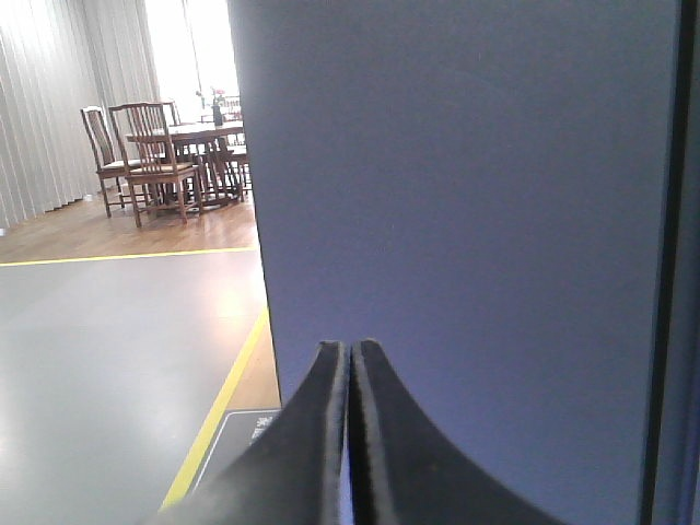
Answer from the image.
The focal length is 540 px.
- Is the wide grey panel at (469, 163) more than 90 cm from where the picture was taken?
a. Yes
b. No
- b.
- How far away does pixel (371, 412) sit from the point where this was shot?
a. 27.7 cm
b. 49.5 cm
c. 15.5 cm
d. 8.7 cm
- d.
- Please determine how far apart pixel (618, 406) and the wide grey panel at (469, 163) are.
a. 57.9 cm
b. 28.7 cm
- b.
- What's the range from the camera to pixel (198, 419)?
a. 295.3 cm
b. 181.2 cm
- b.
